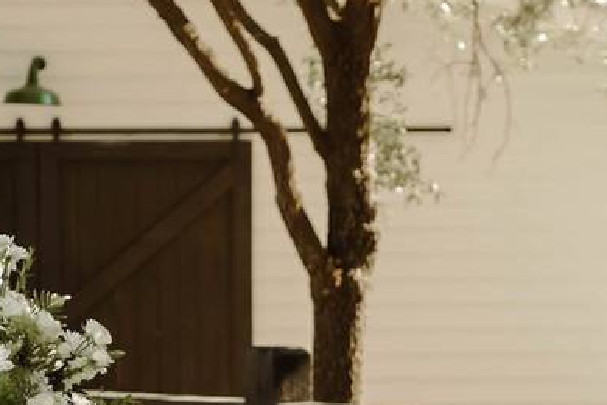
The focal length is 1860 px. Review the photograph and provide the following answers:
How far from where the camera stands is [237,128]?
11.2 meters

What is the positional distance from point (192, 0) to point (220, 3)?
3835 mm

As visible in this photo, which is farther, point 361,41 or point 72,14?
point 72,14

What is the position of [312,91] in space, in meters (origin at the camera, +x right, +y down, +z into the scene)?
(0.04, -0.56, 9.39)

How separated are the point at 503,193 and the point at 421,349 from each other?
41.7 inches

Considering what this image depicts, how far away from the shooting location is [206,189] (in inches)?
439

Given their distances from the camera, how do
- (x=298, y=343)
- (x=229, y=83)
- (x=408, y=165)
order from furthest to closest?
1. (x=298, y=343)
2. (x=408, y=165)
3. (x=229, y=83)

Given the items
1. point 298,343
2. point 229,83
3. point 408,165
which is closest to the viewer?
point 229,83

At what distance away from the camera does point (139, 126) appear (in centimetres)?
1123

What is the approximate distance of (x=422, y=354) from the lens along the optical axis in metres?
11.1

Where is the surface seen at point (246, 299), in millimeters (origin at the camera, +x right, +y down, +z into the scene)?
(-341, 583, 11124)

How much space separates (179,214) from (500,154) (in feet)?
6.42

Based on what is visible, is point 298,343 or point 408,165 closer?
point 408,165

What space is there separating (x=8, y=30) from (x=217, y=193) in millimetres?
1609

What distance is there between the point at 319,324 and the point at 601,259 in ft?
14.2

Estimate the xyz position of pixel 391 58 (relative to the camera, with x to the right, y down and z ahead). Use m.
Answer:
(0.53, -0.86, 11.13)

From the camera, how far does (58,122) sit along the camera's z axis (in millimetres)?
11173

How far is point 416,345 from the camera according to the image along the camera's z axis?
11.1 meters

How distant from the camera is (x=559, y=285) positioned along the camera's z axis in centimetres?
1113

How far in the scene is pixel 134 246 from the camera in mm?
11123

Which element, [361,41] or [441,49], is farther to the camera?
[441,49]

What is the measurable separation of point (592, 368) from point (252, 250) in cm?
216

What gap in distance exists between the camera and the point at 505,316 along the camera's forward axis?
36.5ft
